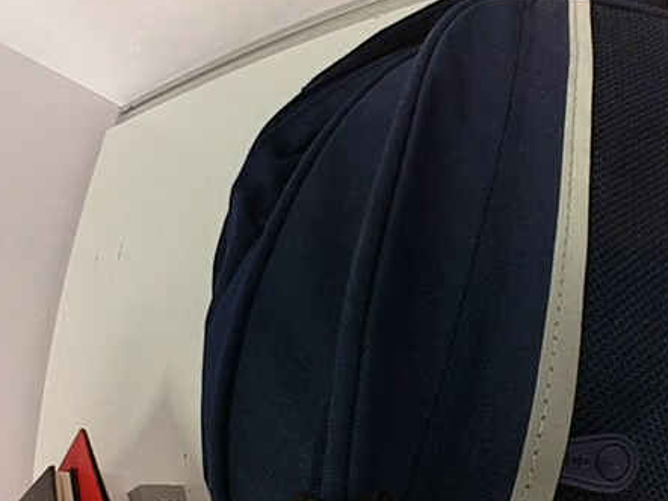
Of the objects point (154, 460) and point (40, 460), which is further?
point (40, 460)

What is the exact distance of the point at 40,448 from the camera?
0.579m

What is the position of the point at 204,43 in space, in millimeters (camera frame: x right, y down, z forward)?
(-150, -236, 554)

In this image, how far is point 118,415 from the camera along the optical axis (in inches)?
18.44

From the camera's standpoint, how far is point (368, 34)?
1.320ft

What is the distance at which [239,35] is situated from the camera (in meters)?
0.535

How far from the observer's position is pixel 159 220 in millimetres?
516

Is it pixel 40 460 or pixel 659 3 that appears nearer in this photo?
pixel 659 3

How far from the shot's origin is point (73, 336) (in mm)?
582

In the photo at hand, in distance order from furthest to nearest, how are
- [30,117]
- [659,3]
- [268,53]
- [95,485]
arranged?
1. [30,117]
2. [268,53]
3. [95,485]
4. [659,3]

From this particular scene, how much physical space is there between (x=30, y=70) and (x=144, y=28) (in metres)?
0.232

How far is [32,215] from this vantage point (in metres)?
0.635

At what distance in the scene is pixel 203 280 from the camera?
0.439 metres

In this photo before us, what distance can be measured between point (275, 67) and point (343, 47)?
83 millimetres

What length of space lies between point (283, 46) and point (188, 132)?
0.455ft

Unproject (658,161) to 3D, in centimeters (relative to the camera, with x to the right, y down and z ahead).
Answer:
(10.3, -2.8, 14.2)

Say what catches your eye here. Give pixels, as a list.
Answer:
- bag (463, 264)

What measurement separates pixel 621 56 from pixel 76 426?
0.601m
